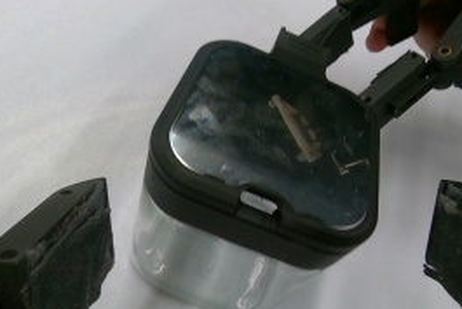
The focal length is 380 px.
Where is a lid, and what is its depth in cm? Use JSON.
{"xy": [264, 161], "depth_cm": 11.5}
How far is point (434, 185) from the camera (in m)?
0.27
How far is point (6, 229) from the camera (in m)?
0.17
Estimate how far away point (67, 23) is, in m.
0.25
